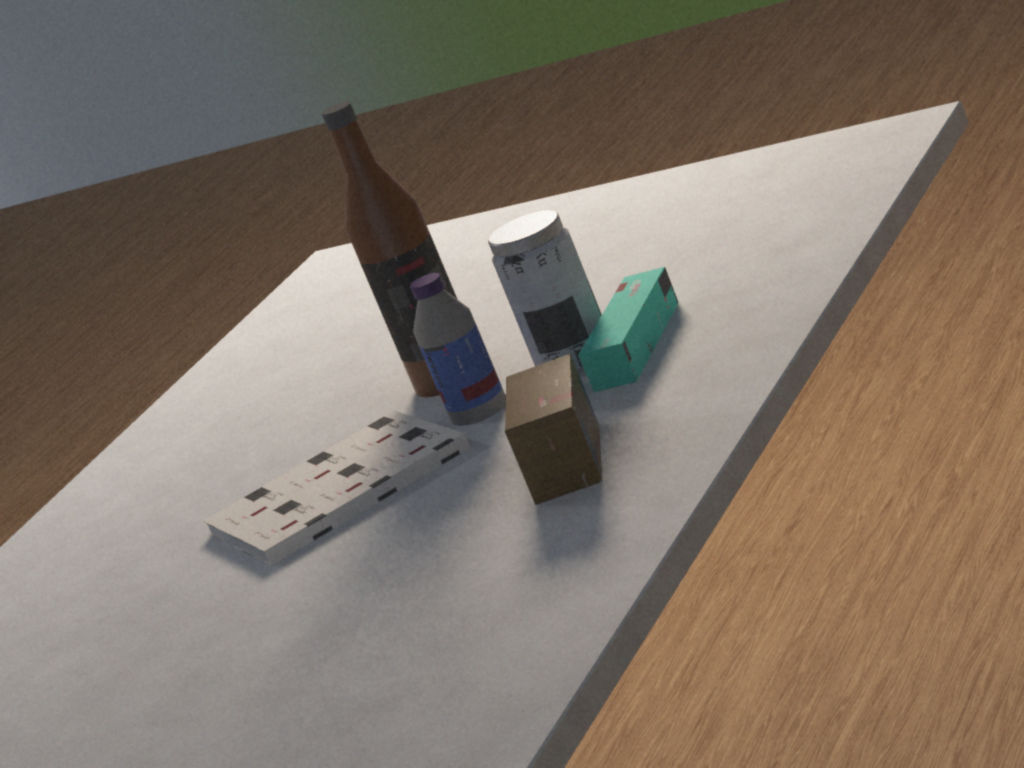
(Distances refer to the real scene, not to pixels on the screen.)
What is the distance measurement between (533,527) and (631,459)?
0.378 ft

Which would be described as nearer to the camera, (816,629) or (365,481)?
(365,481)

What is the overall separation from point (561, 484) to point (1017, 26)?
160.11 inches

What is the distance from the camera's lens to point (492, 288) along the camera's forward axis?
2.754m

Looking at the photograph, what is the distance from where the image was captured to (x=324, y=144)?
752.3 cm

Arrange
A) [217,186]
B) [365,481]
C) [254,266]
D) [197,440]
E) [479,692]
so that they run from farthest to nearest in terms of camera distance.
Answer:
[217,186]
[254,266]
[197,440]
[365,481]
[479,692]

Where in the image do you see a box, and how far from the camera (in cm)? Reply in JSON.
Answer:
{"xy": [629, 329], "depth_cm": 234.3}

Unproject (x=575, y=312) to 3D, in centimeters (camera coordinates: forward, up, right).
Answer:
(238.8, 6.8, 6.0)

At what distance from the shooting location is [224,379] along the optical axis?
2.820 meters

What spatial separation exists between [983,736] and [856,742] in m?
0.180

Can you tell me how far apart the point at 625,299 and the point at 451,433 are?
0.224m

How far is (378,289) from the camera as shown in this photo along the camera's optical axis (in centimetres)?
247.2

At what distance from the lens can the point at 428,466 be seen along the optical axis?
231.8 centimetres

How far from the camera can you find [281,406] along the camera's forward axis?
2657 millimetres

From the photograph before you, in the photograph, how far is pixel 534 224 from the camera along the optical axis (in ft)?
7.830

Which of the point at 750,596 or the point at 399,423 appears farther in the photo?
the point at 750,596

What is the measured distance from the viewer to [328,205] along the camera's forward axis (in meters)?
6.841

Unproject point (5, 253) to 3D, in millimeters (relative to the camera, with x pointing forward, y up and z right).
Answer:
(7807, 406, -1575)
